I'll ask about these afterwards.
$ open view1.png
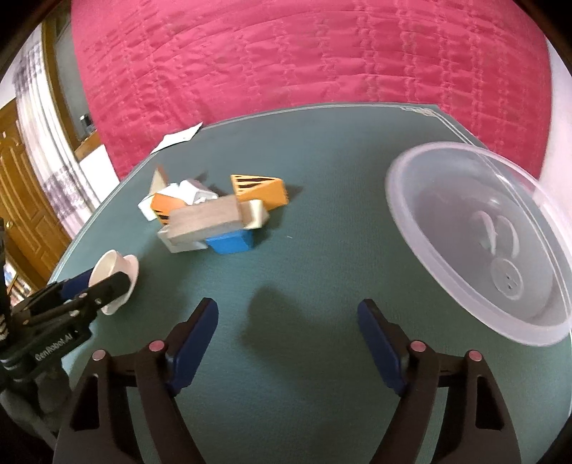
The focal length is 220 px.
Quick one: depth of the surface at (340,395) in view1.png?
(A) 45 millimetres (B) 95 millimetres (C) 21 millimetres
B
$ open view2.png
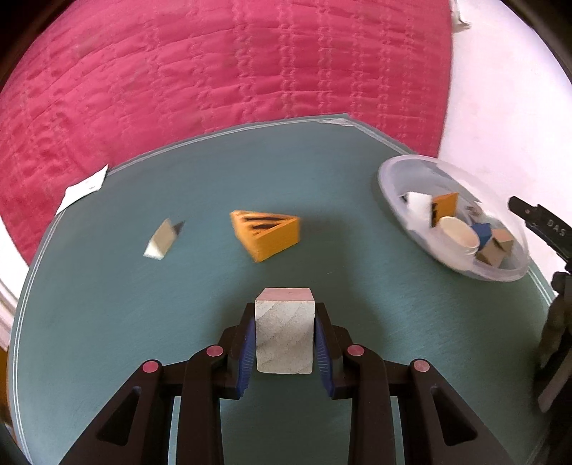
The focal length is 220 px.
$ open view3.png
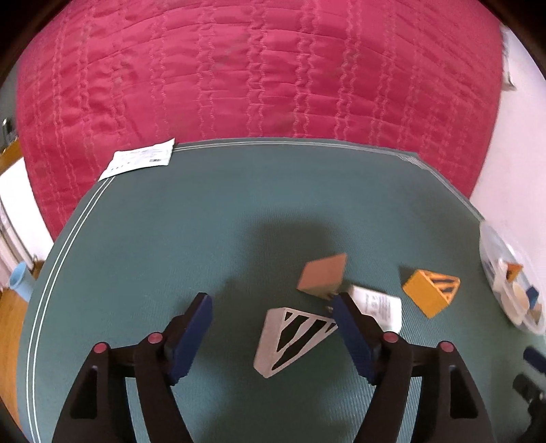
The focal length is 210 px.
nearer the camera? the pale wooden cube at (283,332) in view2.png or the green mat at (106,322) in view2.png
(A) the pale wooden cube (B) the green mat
A
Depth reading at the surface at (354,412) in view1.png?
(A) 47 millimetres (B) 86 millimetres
B
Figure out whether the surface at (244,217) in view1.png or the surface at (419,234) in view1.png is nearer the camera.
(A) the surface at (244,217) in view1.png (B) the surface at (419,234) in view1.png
B
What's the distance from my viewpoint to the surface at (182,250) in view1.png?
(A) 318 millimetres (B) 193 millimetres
B
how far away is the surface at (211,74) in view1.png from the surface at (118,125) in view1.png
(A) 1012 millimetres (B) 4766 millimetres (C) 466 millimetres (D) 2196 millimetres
C
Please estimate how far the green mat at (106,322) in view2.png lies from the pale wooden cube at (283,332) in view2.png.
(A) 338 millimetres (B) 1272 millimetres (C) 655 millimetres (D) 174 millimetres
D
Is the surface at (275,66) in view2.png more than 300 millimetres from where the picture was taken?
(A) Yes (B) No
A
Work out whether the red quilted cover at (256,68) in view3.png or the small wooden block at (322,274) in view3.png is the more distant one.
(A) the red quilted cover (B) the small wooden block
A
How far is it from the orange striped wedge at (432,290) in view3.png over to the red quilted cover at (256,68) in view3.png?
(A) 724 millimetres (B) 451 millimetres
B
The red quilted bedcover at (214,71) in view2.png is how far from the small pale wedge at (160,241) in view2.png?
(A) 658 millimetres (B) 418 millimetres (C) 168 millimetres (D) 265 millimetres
B
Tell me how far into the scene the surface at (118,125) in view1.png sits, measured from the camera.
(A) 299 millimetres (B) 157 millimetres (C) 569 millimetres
C
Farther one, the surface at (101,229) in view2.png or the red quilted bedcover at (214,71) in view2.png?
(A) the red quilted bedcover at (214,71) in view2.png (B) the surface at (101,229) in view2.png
A
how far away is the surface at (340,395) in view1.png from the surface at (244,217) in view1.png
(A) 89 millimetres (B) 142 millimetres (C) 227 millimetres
B
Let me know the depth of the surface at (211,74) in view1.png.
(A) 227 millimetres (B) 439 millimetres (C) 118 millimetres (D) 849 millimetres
B
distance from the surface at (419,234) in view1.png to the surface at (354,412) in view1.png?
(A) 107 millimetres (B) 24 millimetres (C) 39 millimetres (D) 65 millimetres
A
